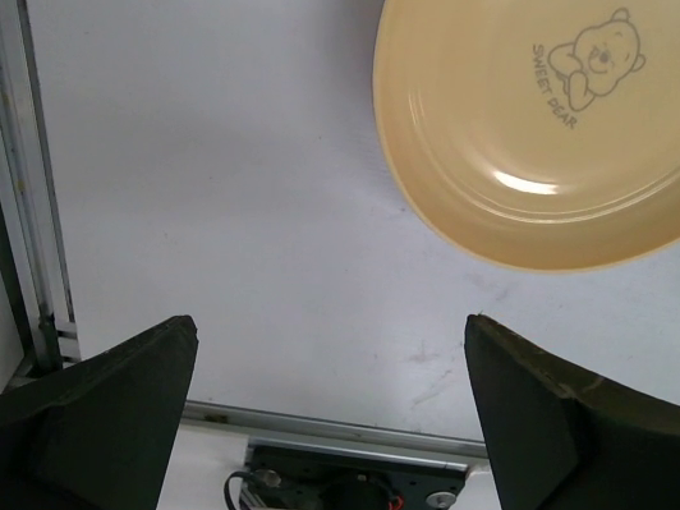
Q1. Estimate the distance from the camera to the cream-yellow plate at (547, 109). Answer in centimetres. Just the number.
A1. 22.9

Q2. Please determine how far apart the point at (13, 128) and the cream-yellow plate at (547, 109) are. Answer in centimetres. Just the number.
A2. 29.3

Q3. From the camera's point of view, is the point at (401, 253) or the point at (449, 421) farther away?
A3. point at (449, 421)

Q4. Would you say the point at (166, 145) is behind the point at (154, 375), depth-wise, from the camera's view? Return a boolean.
A4. true

Q5. How much farther from the camera is the point at (13, 128) than the point at (132, 95)? Answer in centimetres. Just the number.
A5. 4.0

Q6. What is the distance between the camera and the point at (517, 488)? Answer in centimetres. Just the number.
A6. 10.2

Q7. Determine the distance from the point at (401, 253) to the point at (166, 145). Answer in centimetres. Just the number.
A7. 14.8

